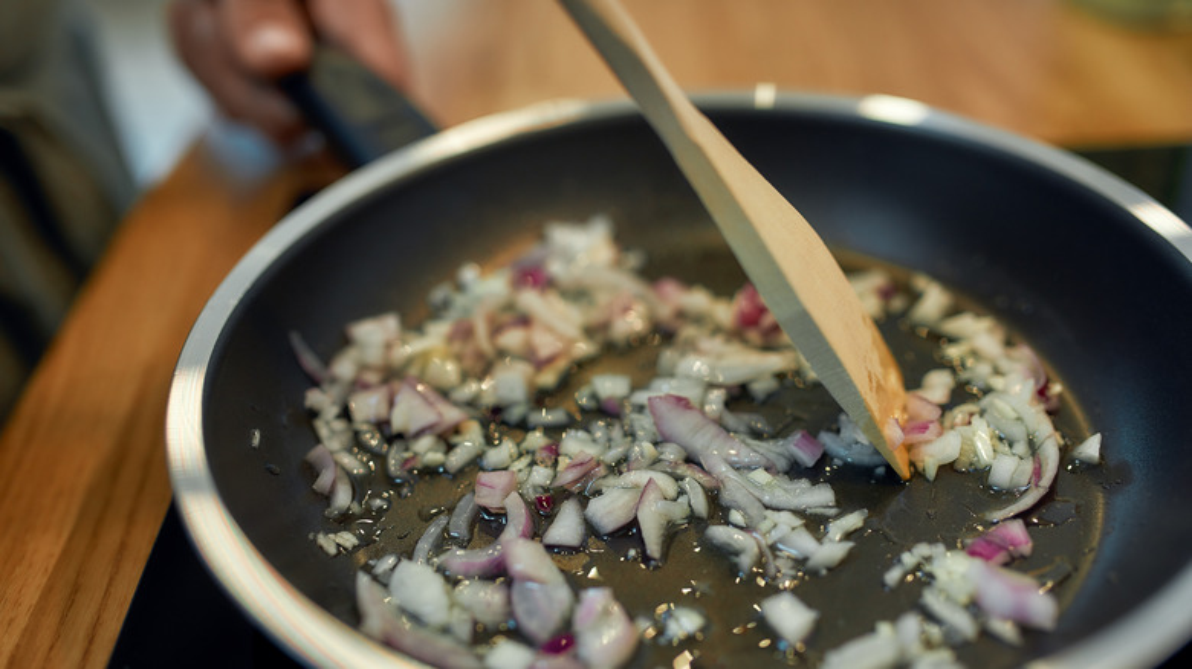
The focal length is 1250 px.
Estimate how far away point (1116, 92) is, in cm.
47.6
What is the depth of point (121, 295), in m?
0.39
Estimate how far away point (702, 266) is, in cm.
39.3
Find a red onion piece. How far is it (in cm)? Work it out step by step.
Pixel: (700, 433)
Edges: (647, 400), (770, 466)
Size in the image = sqrt((770 - 647)^2 + (466 - 400)^2) = 140 px
True size: about 3.6 cm
Distance from the camera = focal length * true size / size in the image = 1250 * 3.6 / 140 = 32.1 cm
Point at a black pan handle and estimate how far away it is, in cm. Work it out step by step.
Pixel: (355, 107)
Edges: (288, 75), (411, 141)
Size in the image = sqrt((411 - 288)^2 + (141 - 75)^2) = 140 px
True size: about 4.4 cm
Distance from the camera = focal length * true size / size in the image = 1250 * 4.4 / 140 = 39.3 cm
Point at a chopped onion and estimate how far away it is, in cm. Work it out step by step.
Pixel: (537, 590)
Edges: (521, 539), (550, 637)
Size in the image = sqrt((550 - 521)^2 + (637 - 539)^2) = 102 px
True size: about 2.3 cm
Distance from the camera = focal length * true size / size in the image = 1250 * 2.3 / 102 = 28.2 cm
